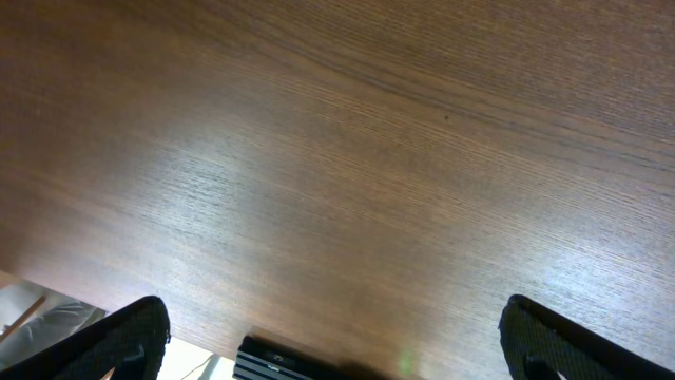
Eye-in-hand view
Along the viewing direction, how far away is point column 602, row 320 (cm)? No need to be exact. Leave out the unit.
29
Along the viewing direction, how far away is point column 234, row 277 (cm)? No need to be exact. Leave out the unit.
37
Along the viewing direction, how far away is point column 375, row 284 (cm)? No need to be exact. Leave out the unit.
33
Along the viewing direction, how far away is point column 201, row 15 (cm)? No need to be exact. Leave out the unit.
25
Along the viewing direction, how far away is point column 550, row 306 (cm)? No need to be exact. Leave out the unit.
30
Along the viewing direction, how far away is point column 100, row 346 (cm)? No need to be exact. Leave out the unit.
7
